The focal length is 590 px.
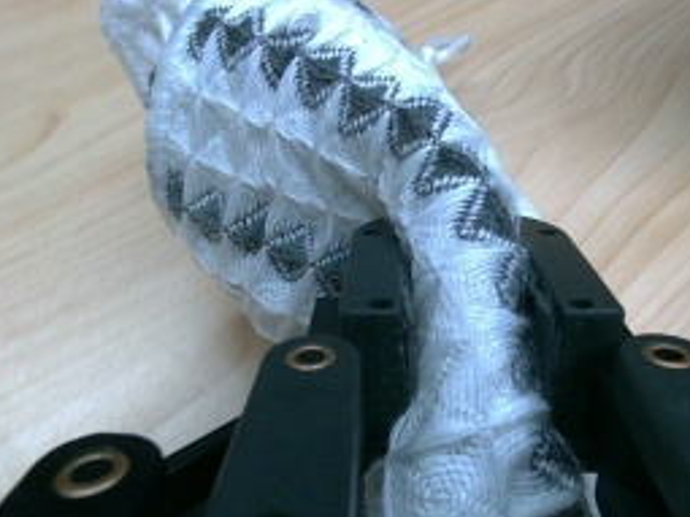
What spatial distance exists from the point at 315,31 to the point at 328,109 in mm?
15

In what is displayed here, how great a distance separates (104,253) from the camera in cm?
17.2

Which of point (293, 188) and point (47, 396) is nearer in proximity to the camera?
point (293, 188)

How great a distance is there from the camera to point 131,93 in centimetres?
20.8

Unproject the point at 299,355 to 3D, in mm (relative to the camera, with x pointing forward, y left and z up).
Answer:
(76, 6, -12)

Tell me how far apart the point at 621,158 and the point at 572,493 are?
15.6cm

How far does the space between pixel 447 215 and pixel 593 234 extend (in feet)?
0.352

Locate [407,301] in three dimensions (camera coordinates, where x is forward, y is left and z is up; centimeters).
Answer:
(8.9, -1.0, -0.7)

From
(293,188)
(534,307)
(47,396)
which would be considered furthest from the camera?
(47,396)

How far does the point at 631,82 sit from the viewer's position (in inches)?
8.64

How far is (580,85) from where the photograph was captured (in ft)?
0.712

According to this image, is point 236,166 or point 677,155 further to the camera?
point 677,155

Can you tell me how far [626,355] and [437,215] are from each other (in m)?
0.036

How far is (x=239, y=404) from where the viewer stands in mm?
148

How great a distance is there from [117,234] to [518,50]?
0.160 meters

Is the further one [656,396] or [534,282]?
[534,282]

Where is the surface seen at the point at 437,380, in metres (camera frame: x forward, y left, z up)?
(0.081, -0.013, -0.017)

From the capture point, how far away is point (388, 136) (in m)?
0.097

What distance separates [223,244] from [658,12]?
0.744 ft

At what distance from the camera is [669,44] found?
0.766ft

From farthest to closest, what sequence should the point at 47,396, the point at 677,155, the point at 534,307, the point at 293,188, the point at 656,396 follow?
the point at 677,155 > the point at 47,396 > the point at 293,188 > the point at 534,307 > the point at 656,396

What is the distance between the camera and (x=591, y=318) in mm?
75

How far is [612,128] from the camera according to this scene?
0.205m
